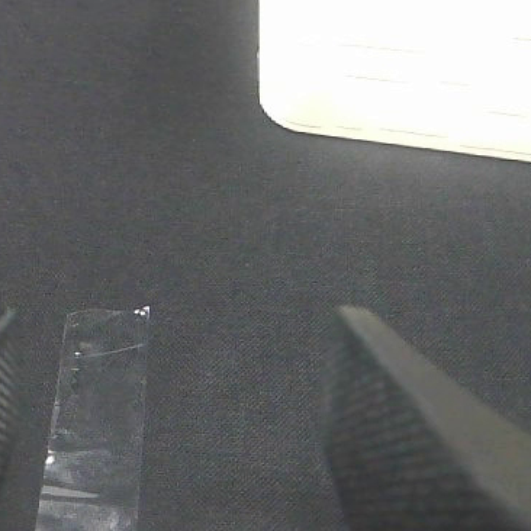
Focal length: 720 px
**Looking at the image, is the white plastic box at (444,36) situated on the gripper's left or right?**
right

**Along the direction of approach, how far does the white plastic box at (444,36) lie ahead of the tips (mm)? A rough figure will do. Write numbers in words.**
two hundred seventy-three millimetres

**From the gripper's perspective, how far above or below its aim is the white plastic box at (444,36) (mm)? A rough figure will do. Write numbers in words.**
up three millimetres

